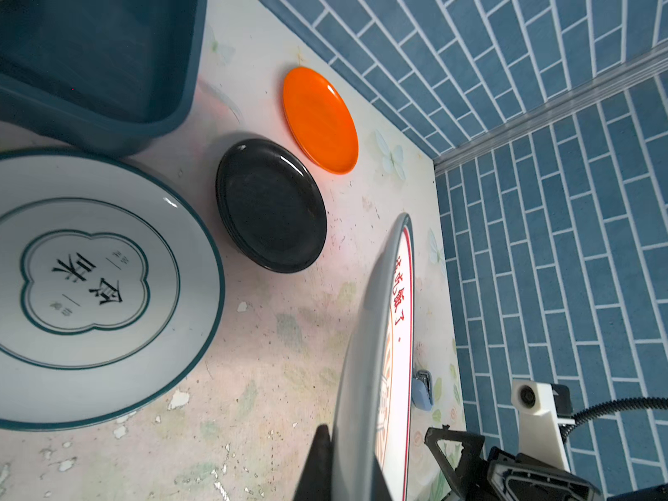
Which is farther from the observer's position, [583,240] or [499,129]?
[499,129]

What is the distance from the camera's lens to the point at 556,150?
64.8cm

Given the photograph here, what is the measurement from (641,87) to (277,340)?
818mm

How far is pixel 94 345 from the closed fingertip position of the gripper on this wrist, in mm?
211

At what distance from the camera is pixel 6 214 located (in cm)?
19.1

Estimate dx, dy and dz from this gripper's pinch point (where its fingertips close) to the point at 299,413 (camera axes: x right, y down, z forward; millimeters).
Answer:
(-40, 116, 220)

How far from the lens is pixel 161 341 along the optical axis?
233 millimetres

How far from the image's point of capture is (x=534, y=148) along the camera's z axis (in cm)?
68.0

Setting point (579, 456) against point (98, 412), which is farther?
point (579, 456)

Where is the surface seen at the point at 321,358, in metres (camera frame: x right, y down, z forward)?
(-0.016, 0.130, 0.349)

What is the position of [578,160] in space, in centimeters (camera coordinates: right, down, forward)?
(53.1, -18.1, 61.4)

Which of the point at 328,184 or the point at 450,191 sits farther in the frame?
the point at 450,191

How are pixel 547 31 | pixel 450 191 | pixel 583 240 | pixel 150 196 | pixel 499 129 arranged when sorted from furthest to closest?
pixel 450 191
pixel 499 129
pixel 583 240
pixel 547 31
pixel 150 196

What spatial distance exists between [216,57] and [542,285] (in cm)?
71.6

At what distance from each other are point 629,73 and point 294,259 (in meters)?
0.75

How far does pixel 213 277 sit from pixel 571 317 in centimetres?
68.4

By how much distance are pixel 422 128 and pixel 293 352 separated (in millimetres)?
618

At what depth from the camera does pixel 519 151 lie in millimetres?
703

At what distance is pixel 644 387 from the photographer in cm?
47.1

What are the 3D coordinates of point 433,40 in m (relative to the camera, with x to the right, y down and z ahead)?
(0.175, -0.339, 0.515)

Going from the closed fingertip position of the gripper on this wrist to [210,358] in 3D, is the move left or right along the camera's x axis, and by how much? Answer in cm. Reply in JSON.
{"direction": "left", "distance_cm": 11.7}

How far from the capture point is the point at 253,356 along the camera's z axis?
28.8 centimetres

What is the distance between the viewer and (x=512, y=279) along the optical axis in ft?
2.15

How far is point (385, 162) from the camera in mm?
591

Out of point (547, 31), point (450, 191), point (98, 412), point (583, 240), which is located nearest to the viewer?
point (98, 412)

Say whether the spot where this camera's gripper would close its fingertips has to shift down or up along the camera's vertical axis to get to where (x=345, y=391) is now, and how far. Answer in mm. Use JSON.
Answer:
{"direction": "up", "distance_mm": 21}

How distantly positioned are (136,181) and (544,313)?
74.4cm
